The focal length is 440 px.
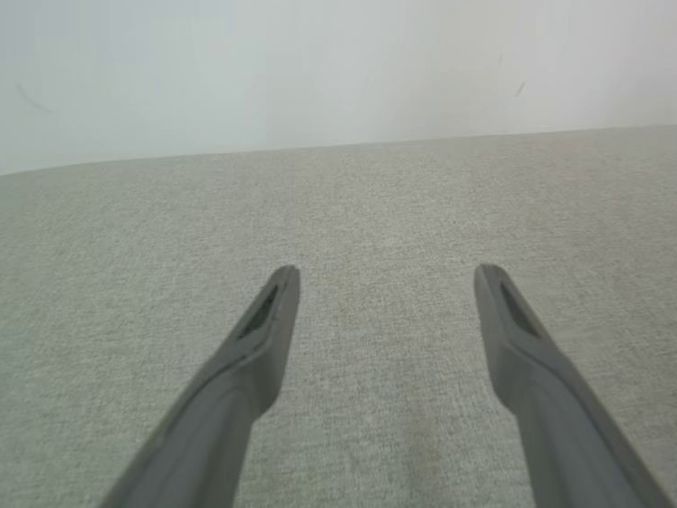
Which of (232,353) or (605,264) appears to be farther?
(605,264)

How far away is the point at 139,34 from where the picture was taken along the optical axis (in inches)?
18.39

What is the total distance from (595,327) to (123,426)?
0.626 feet

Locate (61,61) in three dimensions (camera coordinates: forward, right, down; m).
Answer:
(0.472, -0.285, -0.199)

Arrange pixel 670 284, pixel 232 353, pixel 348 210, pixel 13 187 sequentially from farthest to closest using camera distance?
pixel 13 187 > pixel 348 210 > pixel 670 284 > pixel 232 353

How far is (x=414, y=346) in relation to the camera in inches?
6.93

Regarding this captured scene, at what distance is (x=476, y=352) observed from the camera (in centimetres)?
17.2

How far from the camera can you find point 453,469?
0.452ft

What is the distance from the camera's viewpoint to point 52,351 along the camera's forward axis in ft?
0.629

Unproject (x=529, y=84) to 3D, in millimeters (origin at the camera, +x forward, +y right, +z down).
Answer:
(523, 235, -210)

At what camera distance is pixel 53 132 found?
507 millimetres

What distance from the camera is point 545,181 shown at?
28.6 cm

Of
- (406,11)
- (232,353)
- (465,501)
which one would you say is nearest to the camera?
(232,353)

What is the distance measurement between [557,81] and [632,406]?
491 millimetres

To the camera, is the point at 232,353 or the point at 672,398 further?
the point at 672,398

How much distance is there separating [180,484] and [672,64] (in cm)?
69.8

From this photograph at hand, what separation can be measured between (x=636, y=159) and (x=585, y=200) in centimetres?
10.4

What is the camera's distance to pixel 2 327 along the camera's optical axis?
207 mm

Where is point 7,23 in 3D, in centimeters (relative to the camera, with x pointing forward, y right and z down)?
(45.1, -32.6, -22.7)

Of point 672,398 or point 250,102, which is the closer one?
point 672,398

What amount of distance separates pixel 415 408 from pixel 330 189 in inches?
6.72

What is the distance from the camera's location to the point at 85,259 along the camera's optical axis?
24.5 cm

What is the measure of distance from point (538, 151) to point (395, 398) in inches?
10.58
